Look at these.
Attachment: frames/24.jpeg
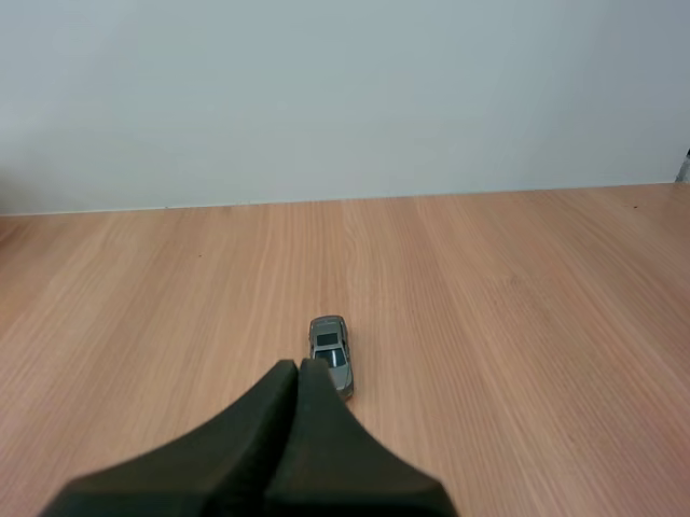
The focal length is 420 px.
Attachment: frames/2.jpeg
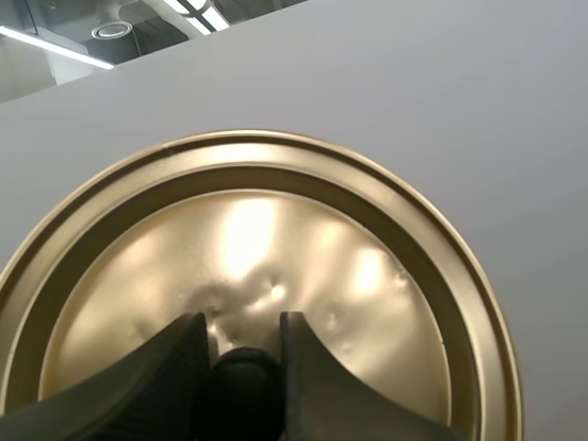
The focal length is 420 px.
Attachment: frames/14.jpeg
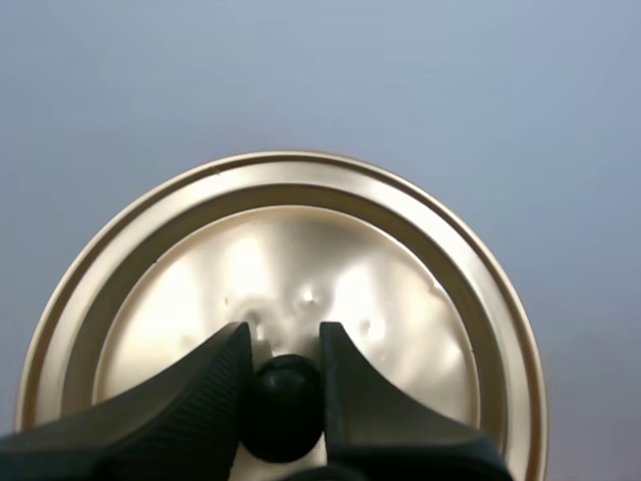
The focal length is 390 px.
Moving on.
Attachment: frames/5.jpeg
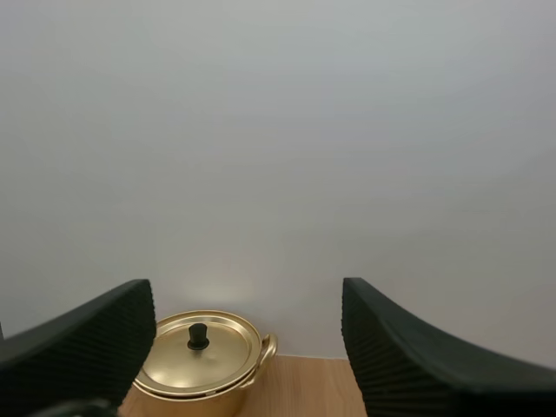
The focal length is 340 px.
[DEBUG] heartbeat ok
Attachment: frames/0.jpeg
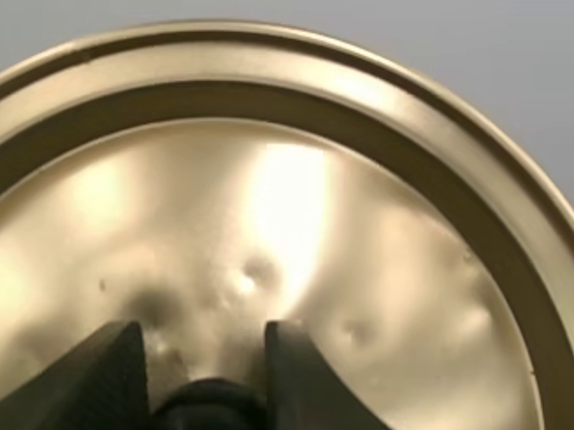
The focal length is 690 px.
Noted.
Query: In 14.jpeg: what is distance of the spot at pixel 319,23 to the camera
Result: Around 0.229 m.
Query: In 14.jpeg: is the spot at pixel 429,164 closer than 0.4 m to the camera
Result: Yes.
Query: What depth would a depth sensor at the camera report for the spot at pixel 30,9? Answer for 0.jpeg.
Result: Around 0.403 m.
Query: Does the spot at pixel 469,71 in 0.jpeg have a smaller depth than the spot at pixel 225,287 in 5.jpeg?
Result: Yes.
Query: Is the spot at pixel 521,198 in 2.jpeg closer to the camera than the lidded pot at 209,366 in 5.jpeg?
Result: No.
